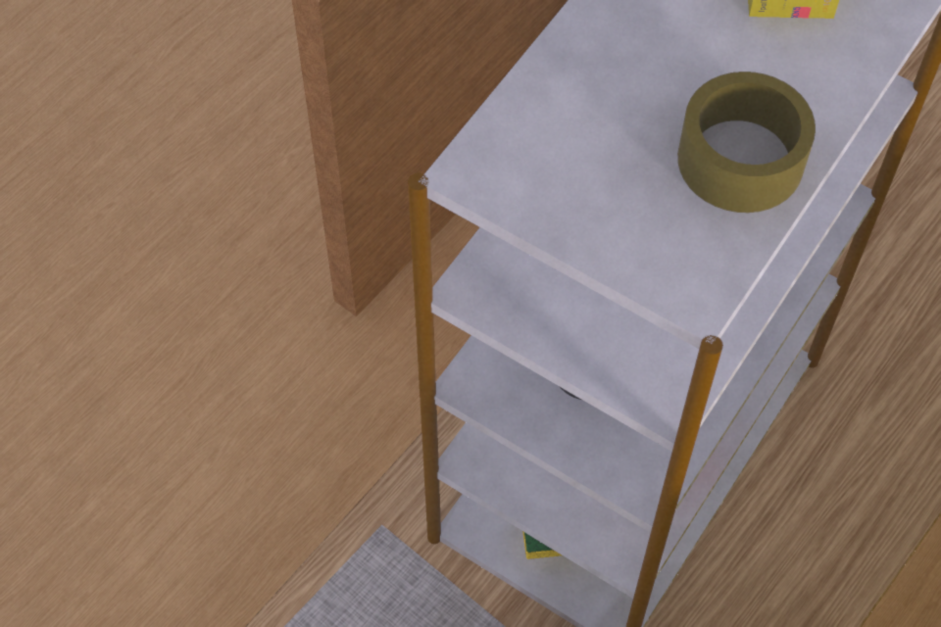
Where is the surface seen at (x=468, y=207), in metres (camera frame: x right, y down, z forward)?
(-0.002, -0.081, 1.206)

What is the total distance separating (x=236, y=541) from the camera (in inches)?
110.14

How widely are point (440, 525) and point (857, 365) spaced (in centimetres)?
56.0

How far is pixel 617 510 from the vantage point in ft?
4.842

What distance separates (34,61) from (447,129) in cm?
100.5

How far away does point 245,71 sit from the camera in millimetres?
3320

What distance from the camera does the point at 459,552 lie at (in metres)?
1.831

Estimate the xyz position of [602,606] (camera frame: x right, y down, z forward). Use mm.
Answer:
(148, 329, 1786)

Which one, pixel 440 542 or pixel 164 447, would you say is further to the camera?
pixel 164 447

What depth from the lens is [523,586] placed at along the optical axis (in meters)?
1.798

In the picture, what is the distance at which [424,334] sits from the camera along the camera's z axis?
1409 millimetres

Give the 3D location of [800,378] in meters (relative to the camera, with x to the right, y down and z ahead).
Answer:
(0.401, 0.079, 1.937)

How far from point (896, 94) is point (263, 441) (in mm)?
1668

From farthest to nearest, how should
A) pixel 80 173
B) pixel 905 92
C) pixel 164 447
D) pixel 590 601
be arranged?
pixel 80 173
pixel 164 447
pixel 590 601
pixel 905 92

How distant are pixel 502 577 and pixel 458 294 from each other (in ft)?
1.778

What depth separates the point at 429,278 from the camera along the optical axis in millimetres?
1332

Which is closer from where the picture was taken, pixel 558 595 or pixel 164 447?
pixel 558 595

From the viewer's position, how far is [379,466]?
2870 mm

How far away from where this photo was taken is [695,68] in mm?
1274

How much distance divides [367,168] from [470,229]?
18.87 inches

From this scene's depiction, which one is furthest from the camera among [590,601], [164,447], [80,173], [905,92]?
[80,173]

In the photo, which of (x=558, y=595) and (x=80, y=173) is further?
(x=80, y=173)

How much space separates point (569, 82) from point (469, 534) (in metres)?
0.718
